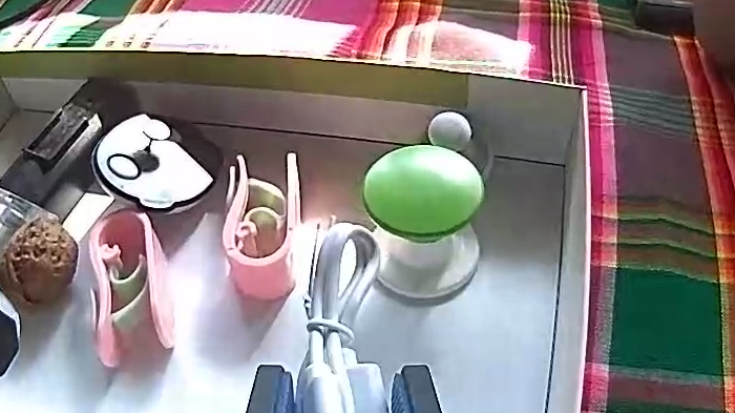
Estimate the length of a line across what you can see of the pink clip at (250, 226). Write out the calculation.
True span ≈ 2.2 cm
Edges: (223, 226), (297, 226)
Span in the image = 297 - 223 = 74 px
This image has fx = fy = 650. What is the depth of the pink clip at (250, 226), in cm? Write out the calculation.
Distance = focal length × true span / span in the image = 650 × 2.2 / 74 = 19.3 cm
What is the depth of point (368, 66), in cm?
20.5
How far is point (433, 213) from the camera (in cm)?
16.7
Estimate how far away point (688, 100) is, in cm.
23.5
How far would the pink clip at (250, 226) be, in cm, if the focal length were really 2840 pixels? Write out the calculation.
Distance = focal length × true span / span in the image = 2840 × 2.2 / 74 = 84.4 cm
